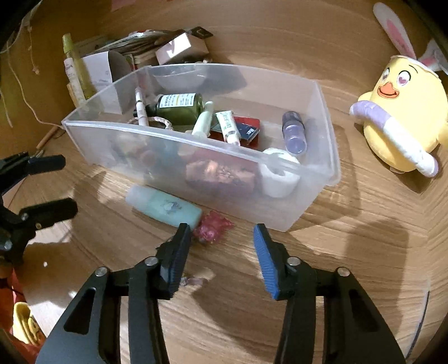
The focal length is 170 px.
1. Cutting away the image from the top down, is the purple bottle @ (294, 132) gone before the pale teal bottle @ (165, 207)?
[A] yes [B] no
A
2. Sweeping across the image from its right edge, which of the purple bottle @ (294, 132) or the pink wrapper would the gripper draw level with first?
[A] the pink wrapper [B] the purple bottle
B
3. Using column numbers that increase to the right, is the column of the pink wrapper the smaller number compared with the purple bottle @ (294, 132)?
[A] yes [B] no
A
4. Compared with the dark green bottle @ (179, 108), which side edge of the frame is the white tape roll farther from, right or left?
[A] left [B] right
A
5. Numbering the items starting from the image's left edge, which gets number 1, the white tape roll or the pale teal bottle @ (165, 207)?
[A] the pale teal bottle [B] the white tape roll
A
